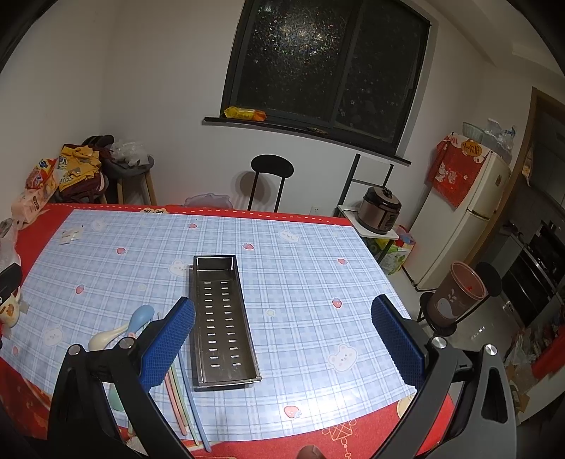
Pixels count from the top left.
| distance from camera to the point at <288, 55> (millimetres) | 1035 |
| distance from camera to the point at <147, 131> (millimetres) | 1050 |
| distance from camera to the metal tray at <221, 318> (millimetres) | 396 |
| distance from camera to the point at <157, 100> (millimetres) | 957 |
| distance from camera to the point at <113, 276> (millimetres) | 391 |
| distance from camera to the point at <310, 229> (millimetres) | 719 |
